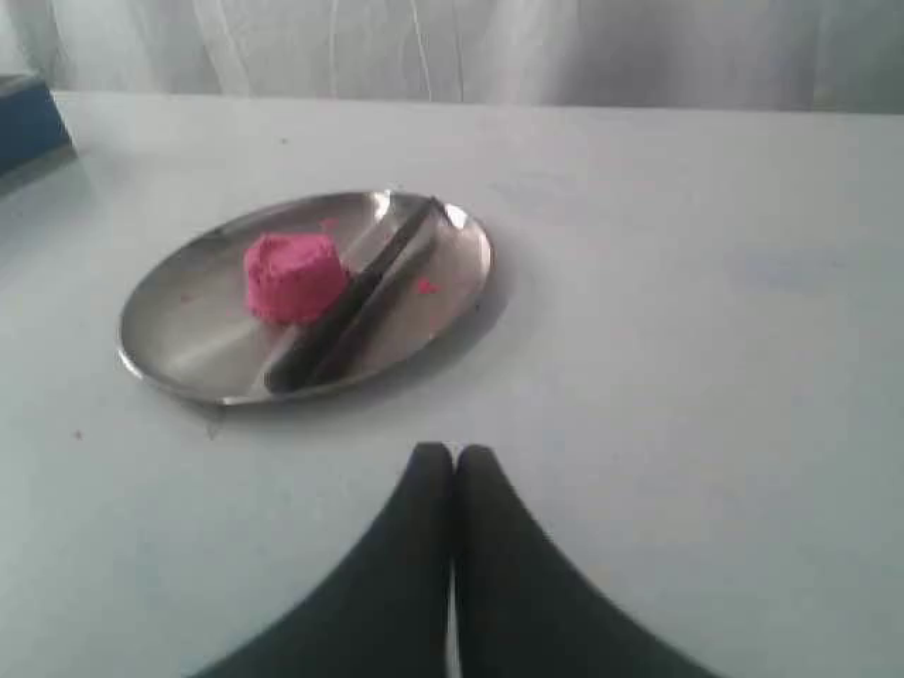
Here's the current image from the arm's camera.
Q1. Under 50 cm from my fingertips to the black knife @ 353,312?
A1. Yes.

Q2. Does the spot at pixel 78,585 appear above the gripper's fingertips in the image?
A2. No.

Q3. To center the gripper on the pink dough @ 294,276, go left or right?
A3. Left.

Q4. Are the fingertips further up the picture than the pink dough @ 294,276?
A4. No.

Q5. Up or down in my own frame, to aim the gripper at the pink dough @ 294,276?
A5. Down.

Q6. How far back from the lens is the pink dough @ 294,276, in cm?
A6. 44.3 cm.

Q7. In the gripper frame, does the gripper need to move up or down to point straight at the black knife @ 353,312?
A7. Down.

